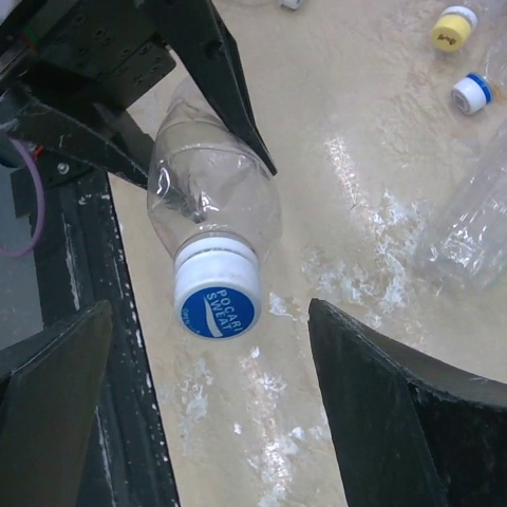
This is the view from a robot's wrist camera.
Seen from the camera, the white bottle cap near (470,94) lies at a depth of 0.35 m.
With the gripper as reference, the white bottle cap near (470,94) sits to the right.
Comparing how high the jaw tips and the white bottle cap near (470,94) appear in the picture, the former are lower.
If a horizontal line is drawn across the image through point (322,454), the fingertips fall above it.
